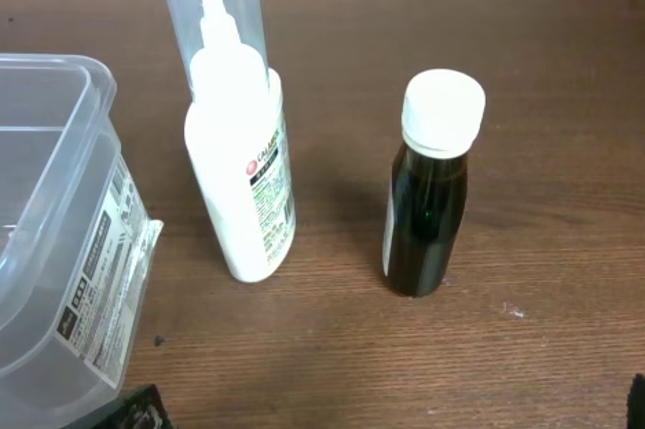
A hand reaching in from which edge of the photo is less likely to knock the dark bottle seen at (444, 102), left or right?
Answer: Left
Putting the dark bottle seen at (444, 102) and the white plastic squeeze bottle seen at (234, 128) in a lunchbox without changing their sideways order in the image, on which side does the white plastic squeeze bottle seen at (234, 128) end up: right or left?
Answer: Left
